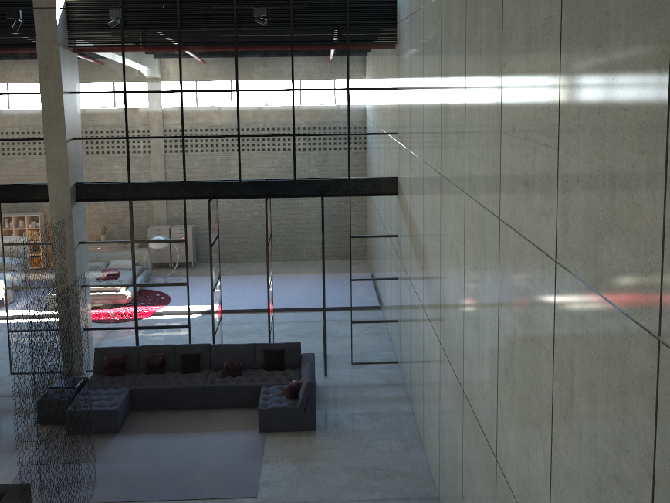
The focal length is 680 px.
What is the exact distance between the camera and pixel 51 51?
1212 cm

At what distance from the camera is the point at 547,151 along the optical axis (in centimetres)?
473

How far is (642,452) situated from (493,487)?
340cm

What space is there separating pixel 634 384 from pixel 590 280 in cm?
69

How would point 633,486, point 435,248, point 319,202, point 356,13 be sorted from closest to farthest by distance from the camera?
point 633,486 < point 435,248 < point 356,13 < point 319,202

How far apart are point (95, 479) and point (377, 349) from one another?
19.3ft

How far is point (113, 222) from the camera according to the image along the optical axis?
13447mm

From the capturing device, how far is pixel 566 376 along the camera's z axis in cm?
467

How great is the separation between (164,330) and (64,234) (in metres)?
2.73

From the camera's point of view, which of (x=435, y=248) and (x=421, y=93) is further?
(x=421, y=93)

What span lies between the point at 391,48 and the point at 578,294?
9.41 m

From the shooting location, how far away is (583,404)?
4.39m

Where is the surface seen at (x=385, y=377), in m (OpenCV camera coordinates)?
(0.99, 2.42, 13.72)

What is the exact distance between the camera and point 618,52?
3.53 m

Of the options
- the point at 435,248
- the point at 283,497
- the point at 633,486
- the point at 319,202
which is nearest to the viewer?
the point at 633,486

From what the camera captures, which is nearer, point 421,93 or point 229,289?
point 421,93

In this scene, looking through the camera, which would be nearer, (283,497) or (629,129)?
(629,129)

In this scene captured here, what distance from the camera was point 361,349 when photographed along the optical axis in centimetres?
1428

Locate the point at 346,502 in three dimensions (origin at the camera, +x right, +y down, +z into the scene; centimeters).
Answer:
(17, 342, 997)

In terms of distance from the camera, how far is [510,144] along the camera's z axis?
561 centimetres

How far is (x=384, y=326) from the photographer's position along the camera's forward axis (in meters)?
14.2

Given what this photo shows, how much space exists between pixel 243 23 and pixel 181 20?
1193 mm

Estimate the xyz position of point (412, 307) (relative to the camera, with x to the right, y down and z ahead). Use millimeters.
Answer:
(1335, 948, 11904)
